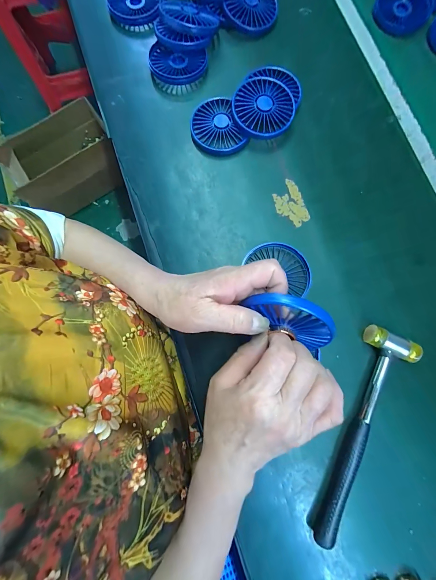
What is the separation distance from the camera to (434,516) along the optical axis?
0.903 feet

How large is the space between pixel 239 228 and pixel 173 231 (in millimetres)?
91

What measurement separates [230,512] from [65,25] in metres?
1.539

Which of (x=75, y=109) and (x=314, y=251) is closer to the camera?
(x=314, y=251)

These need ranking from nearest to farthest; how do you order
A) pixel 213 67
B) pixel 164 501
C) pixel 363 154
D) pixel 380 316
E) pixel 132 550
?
pixel 132 550, pixel 164 501, pixel 380 316, pixel 363 154, pixel 213 67

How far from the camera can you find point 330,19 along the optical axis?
1.258 feet

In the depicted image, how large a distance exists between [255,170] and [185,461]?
0.362 meters

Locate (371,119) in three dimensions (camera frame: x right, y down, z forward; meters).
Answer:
(0.225, -0.250, 0.348)

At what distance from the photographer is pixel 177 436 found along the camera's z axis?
23.1 centimetres

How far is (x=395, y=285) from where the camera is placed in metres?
0.308

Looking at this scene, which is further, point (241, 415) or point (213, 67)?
point (213, 67)

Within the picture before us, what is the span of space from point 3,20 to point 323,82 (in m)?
1.042

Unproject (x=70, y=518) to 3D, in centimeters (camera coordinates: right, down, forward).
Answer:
(-8.7, 13.6, 15.0)

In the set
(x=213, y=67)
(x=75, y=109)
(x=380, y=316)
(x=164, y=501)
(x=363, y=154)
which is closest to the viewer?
(x=164, y=501)

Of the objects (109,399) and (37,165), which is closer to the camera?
(109,399)

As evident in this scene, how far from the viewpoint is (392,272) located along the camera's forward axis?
313 millimetres

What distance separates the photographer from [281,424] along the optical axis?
172 mm

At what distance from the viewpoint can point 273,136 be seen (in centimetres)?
34.4

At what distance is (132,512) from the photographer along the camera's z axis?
0.575ft

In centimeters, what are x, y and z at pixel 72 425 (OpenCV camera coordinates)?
(-9.3, 8.7, 16.0)

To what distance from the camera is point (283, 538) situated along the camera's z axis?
27.5 cm

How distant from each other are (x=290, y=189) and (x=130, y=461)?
356 mm

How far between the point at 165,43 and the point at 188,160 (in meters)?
0.187
